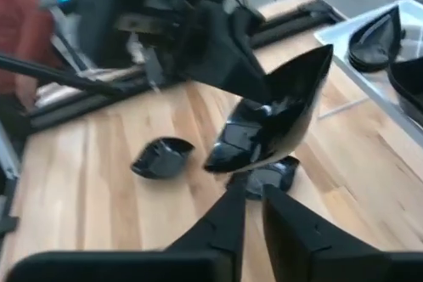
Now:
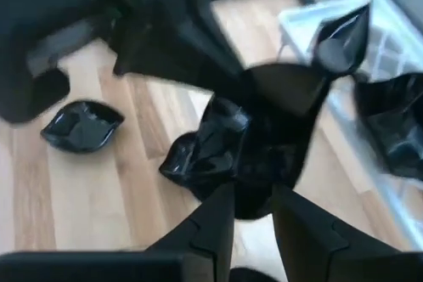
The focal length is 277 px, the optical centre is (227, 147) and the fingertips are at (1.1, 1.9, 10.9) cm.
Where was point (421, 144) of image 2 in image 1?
out of view
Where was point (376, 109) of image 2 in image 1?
[419, 87]
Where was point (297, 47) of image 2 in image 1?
[335, 57]
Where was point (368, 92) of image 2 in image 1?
[401, 69]
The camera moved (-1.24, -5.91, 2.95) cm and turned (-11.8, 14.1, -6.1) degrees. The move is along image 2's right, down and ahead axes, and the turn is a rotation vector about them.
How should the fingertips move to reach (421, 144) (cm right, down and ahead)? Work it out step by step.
Match in image 1: out of view, so can't triangulate
Depth ≈ 23.2 cm
Right of the camera ≈ 16.5 cm
Down from the camera ≈ -0.2 cm
Offset = (right, down, depth) - fingertips = (16.5, -0.2, 23.2) - (1.1, 1.9, 10.9) = (15.4, -2.1, 12.3) cm
Is that point where the fingertips would close? no
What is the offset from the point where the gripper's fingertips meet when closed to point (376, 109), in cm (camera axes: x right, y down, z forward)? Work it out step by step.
Match in image 1: (419, 87)
Lens distortion: small
Corrected for the turn = (419, 87) rotated by (11.8, -14.1, 6.1) degrees = (346, 52)
Disparity in y = 52 - 109 = -57 px
Pixels from centre = 52 - 147 = -95 px
Depth = (focal length * move down - pixels from centre * move ahead) / disparity = (277 * (-5.91) - (-95) * 2.95) / (-57) = (-1637.07 - (-280.25)) / (-57) = -1356.82 / (-57) = 23.8 cm
Right of the camera = (x - centre x) * depth / focal length = (376 - 227) * 23.8 / 277 = 12.8 cm
Down from the camera = (y - centre y) * depth / focal length = (109 - 147) * 23.8 / 277 = -3.3 cm
Offset = (right, down, depth) - fingertips = (12.8, -3.3, 23.8) - (1.1, 1.9, 10.9) = (11.7, -5.2, 12.9) cm
Is that point where the fingertips would close? no
